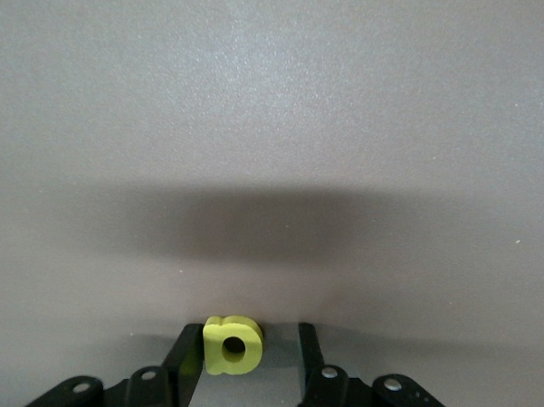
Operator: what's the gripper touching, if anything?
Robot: Looks like the yellow letter-shaped piece, against the left finger
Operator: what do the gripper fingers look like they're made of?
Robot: They look like black plastic or painted metal, with metal screws or pins at the joints.
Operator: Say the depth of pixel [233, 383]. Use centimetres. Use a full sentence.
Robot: Relative to the camera, pixel [233, 383] sits at a depth of 15.7 cm.
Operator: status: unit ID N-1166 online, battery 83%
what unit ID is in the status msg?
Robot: The unit ID is N-1166.
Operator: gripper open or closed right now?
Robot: The gripper is open, with a gap between its two fingers.
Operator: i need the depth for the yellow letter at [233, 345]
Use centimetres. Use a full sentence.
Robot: The distance from the camera to the yellow letter at [233, 345] is 15.3 cm.
